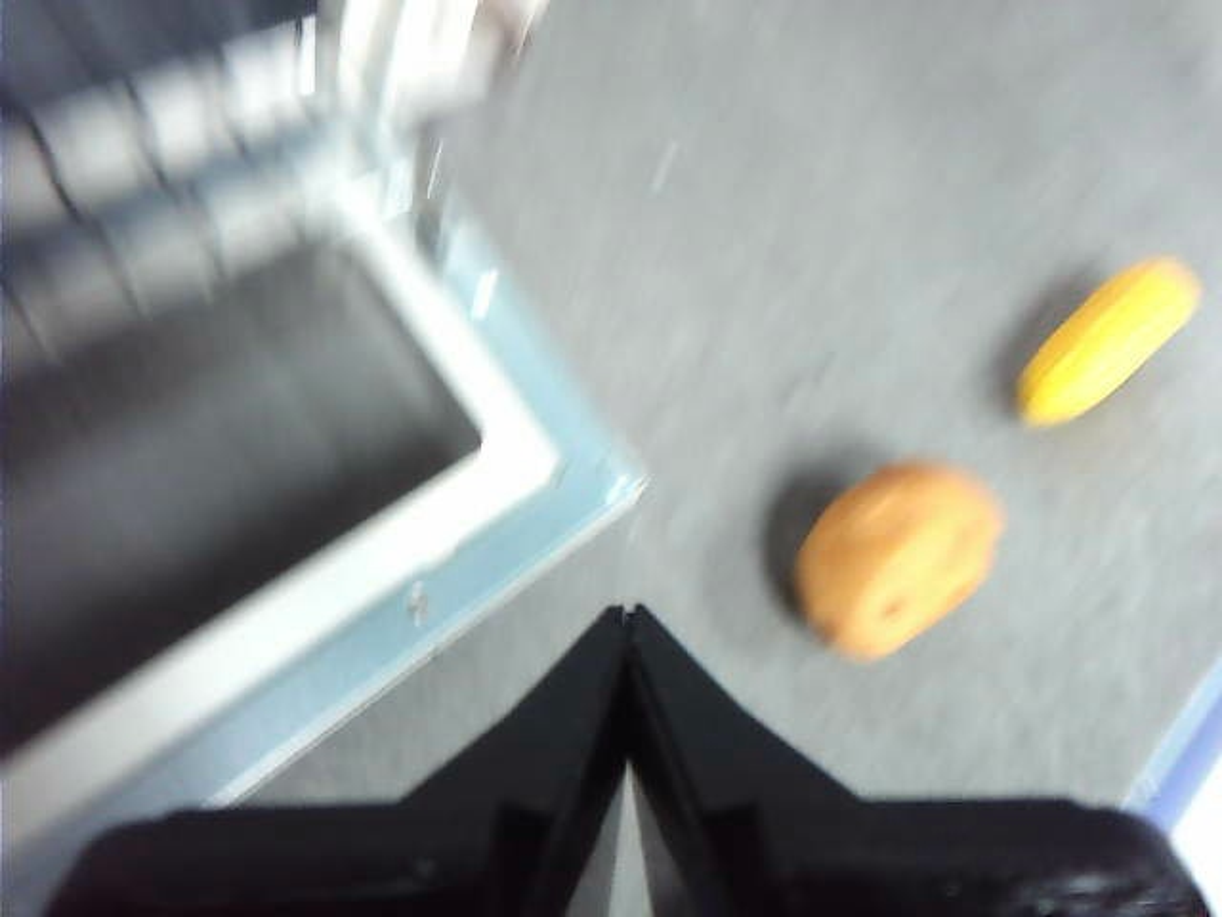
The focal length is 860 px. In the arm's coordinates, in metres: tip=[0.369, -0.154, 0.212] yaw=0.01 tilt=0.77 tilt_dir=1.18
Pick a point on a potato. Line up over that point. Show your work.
Potato: pixel (898, 553)
Spot straight below the gripper: (431, 712)
Gap right in the image: about 0.166 m
Gap up in the image: about 0.058 m
Image right, in the arm's axes = (cos(yaw), sin(yaw)) = (cos(0.01), sin(0.01)) = (1.000, 0.010)
Image up, in the arm's axes = (-sin(yaw), cos(yaw)) = (-0.010, 1.000)
Move = gap right * image right + gap up * image up = 0.166 * (1.000, 0.010) + 0.058 * (-0.010, 1.000) = (0.165, 0.060) m
Goal = tip + move = (0.369, -0.154) + (0.165, 0.060) = (0.534, -0.094) m
Length of the move = sqrt(0.165^2 + 0.060^2) = 0.176 m
Lined up before moving (within 0.02 m)? 0.176 >= 0.02, so no
